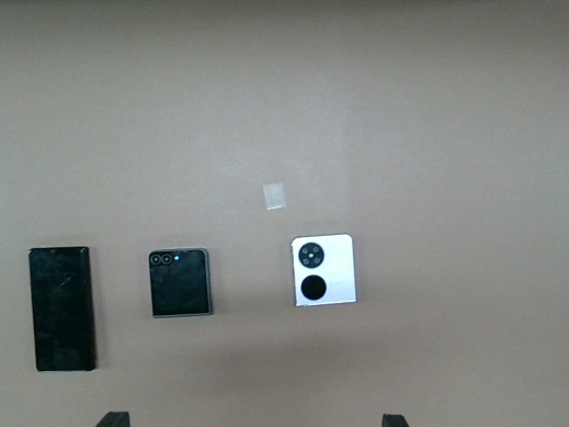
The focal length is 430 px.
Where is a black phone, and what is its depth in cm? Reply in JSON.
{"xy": [59, 269], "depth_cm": 52.3}
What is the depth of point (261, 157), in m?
0.52
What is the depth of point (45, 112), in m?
0.51
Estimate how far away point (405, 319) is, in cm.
54.0
